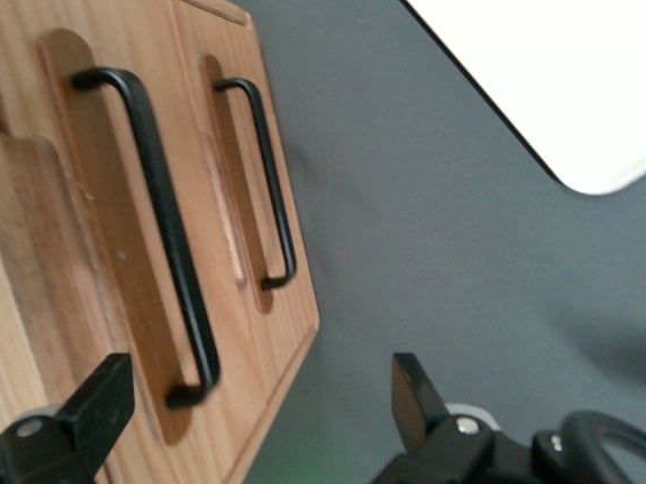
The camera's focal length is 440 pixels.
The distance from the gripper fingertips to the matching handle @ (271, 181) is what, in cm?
My estimate: 19.9 centimeters.

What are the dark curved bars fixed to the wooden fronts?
They are handles.

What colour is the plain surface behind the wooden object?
Grey.

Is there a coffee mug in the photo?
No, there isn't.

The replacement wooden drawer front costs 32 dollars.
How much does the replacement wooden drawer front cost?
The replacement wooden drawer front costs 32 dollars.

